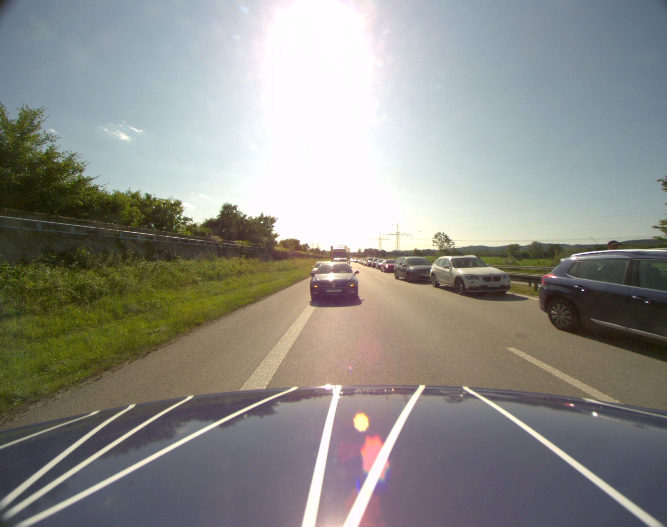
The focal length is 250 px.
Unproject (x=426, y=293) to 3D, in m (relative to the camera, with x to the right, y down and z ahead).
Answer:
(4.17, 1.35, 10.95)

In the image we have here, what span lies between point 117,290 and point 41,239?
229 centimetres

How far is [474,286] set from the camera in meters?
8.91

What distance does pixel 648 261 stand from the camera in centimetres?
360

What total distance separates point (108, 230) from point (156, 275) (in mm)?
2246

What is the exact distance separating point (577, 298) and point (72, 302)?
1159cm

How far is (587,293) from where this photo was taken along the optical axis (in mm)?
4209

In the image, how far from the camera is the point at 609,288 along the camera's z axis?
431 cm

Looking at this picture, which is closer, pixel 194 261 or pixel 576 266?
pixel 576 266

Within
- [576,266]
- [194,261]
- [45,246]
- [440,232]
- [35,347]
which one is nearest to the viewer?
[576,266]

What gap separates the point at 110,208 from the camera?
1029 cm

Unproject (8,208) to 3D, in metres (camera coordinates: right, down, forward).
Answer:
(-9.58, -1.60, 7.50)

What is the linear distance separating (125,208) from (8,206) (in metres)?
3.57

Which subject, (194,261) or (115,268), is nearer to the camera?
(115,268)

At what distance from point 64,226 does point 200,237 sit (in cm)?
994

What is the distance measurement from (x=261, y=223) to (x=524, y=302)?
90.5 ft

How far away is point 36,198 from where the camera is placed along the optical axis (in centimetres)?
796

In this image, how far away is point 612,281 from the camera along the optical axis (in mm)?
4339

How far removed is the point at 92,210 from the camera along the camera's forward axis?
967 centimetres

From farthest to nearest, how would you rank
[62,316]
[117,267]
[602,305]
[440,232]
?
[440,232] → [117,267] → [62,316] → [602,305]

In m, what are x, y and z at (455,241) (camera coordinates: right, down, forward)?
(31.66, -5.68, 63.38)

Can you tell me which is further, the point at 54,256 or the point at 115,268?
the point at 115,268

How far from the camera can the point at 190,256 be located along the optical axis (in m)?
14.4
